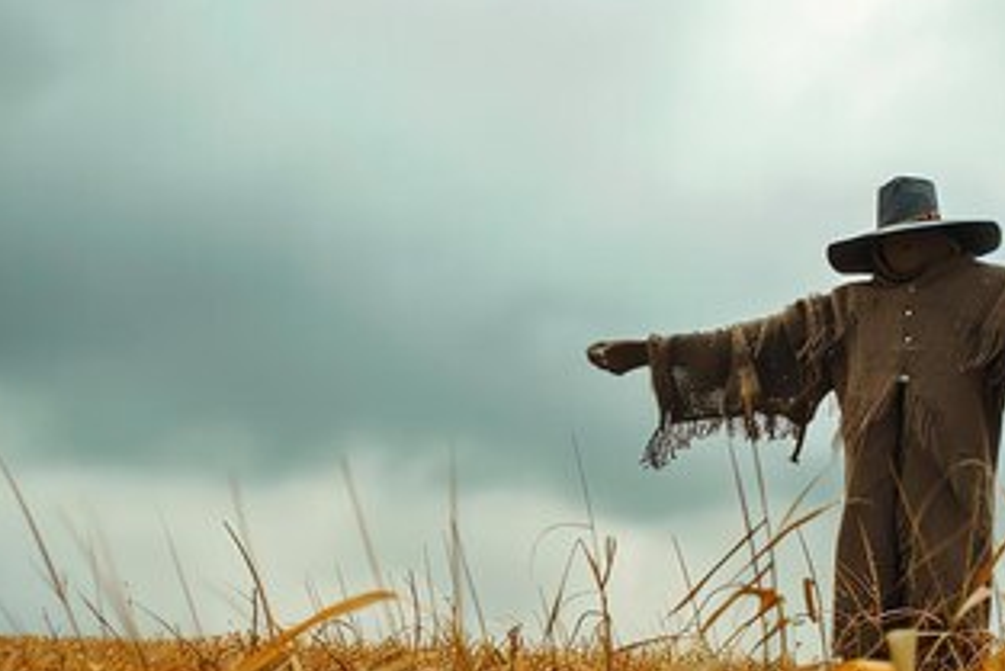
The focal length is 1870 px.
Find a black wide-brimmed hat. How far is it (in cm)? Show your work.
Position in the image: (913, 219)
Opposite edges: (833, 242), (993, 223)
Span in the image = sqrt((993 - 833)**2 + (242 - 223)**2) = 161 px
True span ~ 39.4 cm
Depth = focal length * true span / span in the image = 1870 * 39.4 / 161 = 457.6 cm
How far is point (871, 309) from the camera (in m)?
4.549
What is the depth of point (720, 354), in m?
4.840
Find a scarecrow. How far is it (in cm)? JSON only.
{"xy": [935, 396], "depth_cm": 438.2}
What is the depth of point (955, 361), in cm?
438.7
